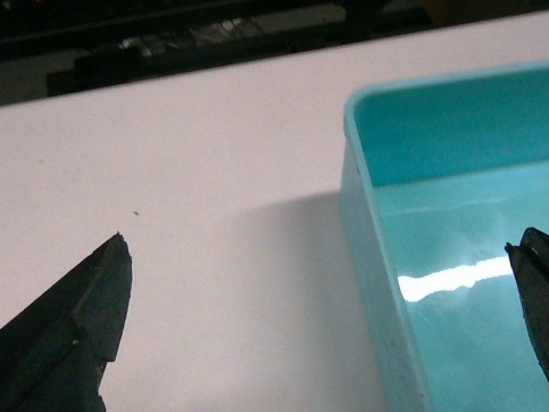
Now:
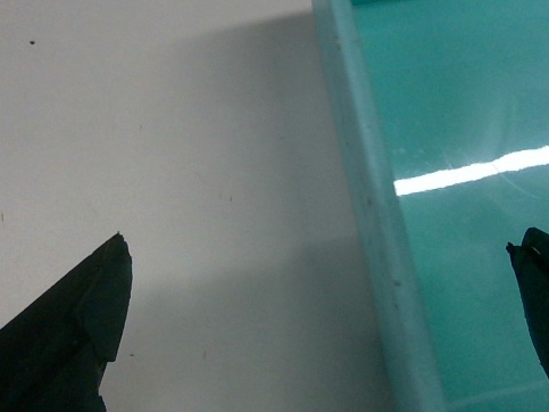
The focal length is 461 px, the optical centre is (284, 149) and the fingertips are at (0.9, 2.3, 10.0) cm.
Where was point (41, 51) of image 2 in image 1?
[141, 220]
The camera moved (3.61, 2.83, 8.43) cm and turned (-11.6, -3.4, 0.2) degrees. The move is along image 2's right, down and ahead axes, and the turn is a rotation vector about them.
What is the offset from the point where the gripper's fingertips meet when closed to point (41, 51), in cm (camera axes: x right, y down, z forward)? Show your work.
Match in image 1: (141, 220)
Lens distortion: small
Without the rotation = (141, 220) rotated by (11.6, 3.4, -0.2) degrees = (172, 126)
Parallax in x = 172 - 41 = 131 px
Pixels from centre = 172 - 284 = -112 px
Depth = (focal length × move right - pixels from centre × move ahead) / parallax = (461 × 3.61 - (-112) × 8.43) / 131 = (1664.21 - (-944.16)) / 131 = 2608.37 / 131 = 19.9 cm
Right of the camera = (x - centre x) × depth / focal length = (41 - 284) × 19.9 / 461 = -10.5 cm
Down from the camera = (y - centre y) × depth / focal length = (51 - 149) × 19.9 / 461 = -4.2 cm
From the fingertips = (right, down, depth) - fingertips = (-10.5, -4.2, 19.9) - (0.9, 2.3, 10.0) = (-11.4, -6.5, 9.9) cm
If I closed now, would that point be between the fingertips? no
